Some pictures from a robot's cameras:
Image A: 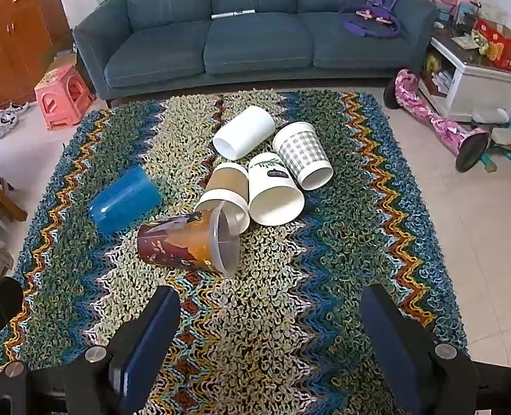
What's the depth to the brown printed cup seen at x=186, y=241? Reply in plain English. From where the picture was taken, the brown printed cup seen at x=186, y=241 is about 33.4 cm away.
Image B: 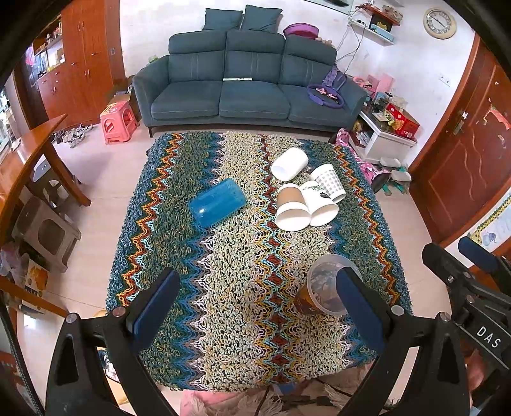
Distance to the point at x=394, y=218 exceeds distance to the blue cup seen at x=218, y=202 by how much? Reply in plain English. Relative to the camera, the point at x=394, y=218 is deeper than the blue cup seen at x=218, y=202 by 99.3 cm.
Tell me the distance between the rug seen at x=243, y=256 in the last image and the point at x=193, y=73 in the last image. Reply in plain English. As the crow flies, the rug seen at x=243, y=256 in the last image to the point at x=193, y=73 in the last image is 191.0 cm.
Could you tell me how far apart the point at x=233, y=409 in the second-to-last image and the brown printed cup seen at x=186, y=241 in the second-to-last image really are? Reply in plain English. The brown printed cup seen at x=186, y=241 in the second-to-last image lies at a distance from the point at x=233, y=409 in the second-to-last image of about 19.2 cm.
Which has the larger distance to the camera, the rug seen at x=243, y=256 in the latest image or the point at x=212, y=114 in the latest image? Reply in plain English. Of the rug seen at x=243, y=256 in the latest image and the point at x=212, y=114 in the latest image, the one farther from the camera is the point at x=212, y=114 in the latest image.
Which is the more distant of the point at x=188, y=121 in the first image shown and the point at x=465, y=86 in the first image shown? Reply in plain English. Between the point at x=188, y=121 in the first image shown and the point at x=465, y=86 in the first image shown, the one lying at greater depth is the point at x=465, y=86 in the first image shown.
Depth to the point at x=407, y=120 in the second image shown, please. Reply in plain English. The point at x=407, y=120 in the second image shown appears at a camera distance of 121.9 cm.
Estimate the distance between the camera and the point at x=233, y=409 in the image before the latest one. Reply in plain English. Measured from the camera, the point at x=233, y=409 in the image before the latest one is 27.8 cm away.
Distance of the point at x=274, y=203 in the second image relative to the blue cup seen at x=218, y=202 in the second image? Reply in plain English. The distance separating the blue cup seen at x=218, y=202 in the second image and the point at x=274, y=203 in the second image is roughly 13.4 cm.
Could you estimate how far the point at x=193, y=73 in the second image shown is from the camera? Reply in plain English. The distance between the lens and the point at x=193, y=73 in the second image shown is 147.5 cm.
